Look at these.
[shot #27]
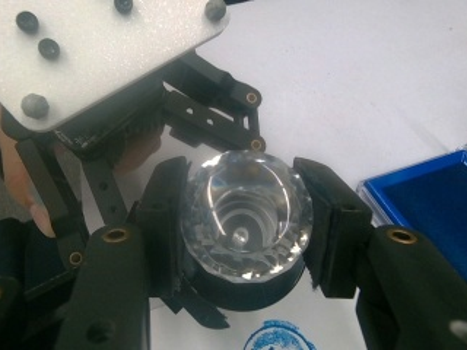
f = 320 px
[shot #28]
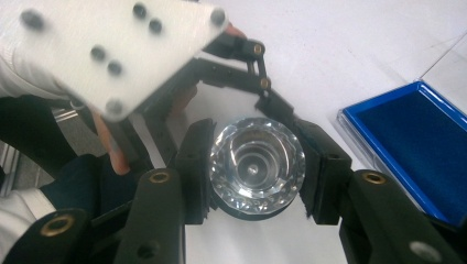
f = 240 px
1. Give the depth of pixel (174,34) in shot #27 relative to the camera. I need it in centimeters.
around 8.6 centimetres
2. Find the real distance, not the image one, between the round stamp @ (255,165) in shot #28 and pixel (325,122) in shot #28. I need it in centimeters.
around 17.0 centimetres
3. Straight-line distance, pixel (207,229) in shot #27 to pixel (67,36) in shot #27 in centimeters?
around 6.1 centimetres
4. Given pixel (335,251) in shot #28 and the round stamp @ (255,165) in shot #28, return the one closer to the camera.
the round stamp @ (255,165) in shot #28
